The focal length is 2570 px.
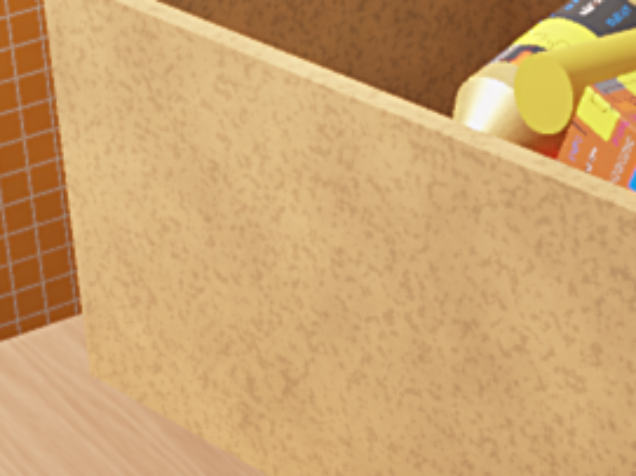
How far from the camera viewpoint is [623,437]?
100.1cm

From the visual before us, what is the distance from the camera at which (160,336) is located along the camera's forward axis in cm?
123.0

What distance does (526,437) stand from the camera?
104.6 cm

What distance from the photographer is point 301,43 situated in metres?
1.306

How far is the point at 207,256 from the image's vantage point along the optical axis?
3.850 ft

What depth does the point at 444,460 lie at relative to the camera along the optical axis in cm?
109.5

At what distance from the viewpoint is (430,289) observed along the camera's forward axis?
1.057 m
